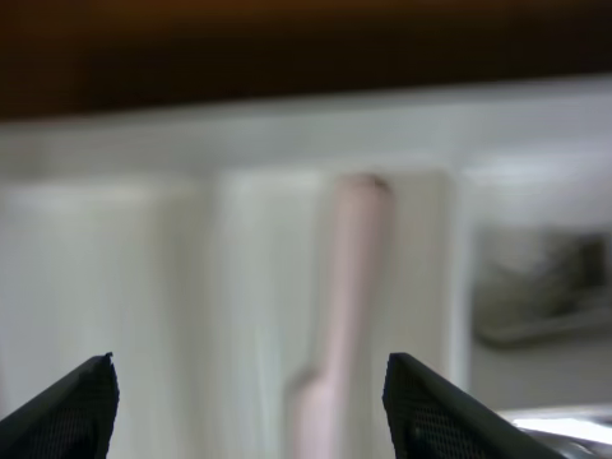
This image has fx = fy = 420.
Query: In this image, is the pale knife near (348, 293) less than 2 in from the tips of the fingers? Format: JSON
Result: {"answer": false}
